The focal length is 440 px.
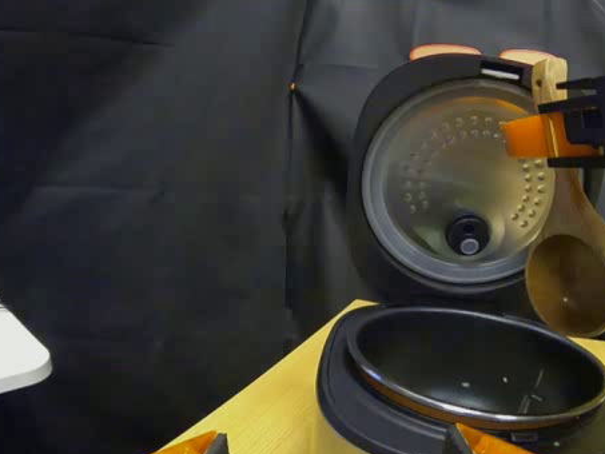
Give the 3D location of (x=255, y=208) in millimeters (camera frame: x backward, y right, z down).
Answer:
(-907, -101, -45)

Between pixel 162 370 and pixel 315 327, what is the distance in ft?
1.21

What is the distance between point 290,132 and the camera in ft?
3.07

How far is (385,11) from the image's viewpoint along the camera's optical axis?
0.84 meters

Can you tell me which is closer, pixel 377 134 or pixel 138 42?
pixel 377 134

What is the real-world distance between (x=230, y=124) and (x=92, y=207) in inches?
13.18

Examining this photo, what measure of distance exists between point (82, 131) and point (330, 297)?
2.136 feet

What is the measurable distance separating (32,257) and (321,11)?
869 millimetres

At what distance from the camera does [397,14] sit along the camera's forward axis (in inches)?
32.87

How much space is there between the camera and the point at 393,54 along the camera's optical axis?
832 mm

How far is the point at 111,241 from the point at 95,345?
0.800 ft

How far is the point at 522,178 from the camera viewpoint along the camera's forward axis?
318mm

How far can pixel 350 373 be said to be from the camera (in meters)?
0.24

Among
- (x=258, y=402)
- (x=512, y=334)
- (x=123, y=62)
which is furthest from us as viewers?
(x=123, y=62)

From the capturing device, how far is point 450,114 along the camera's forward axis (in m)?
0.31

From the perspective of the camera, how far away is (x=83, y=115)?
2.295ft

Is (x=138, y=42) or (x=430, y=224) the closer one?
(x=430, y=224)

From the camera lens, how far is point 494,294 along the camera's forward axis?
0.34m

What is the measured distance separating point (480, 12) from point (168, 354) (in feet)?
3.48

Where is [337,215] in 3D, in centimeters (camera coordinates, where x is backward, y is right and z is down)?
(-89.6, 7.3, -2.8)

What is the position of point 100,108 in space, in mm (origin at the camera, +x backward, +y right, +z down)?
(-716, -385, -259)

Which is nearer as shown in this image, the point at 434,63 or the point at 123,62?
the point at 434,63

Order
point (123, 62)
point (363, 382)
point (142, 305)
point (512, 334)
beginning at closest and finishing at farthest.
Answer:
point (363, 382) → point (512, 334) → point (123, 62) → point (142, 305)
